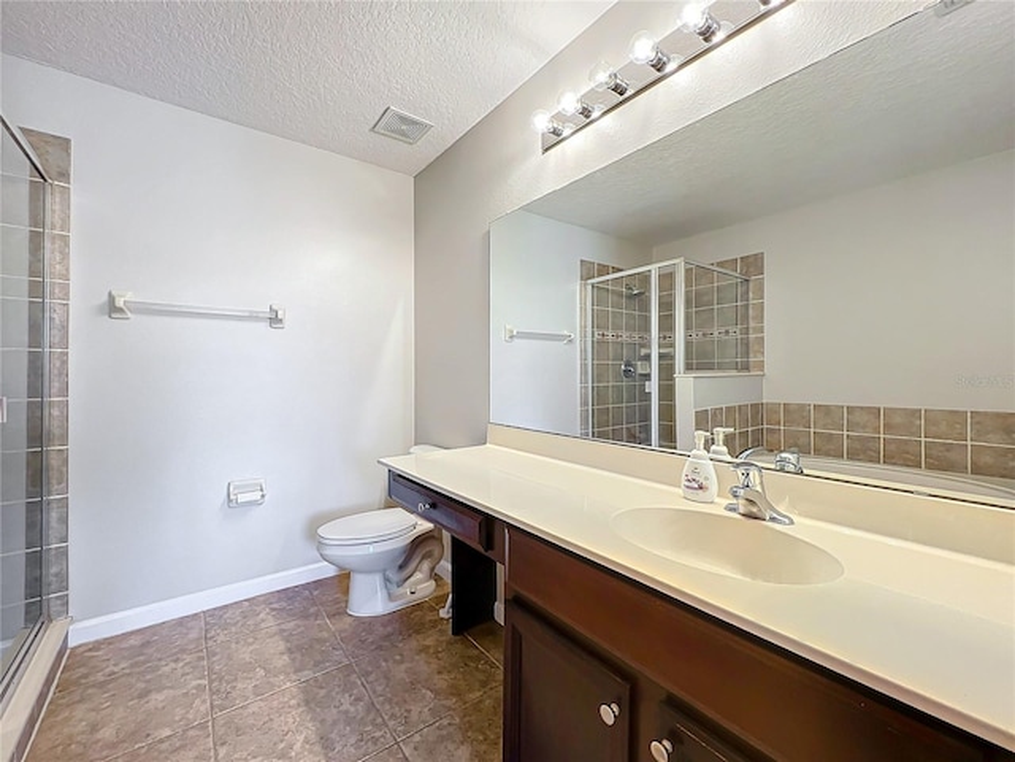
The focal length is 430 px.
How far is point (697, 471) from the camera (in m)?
1.118
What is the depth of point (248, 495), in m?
2.135
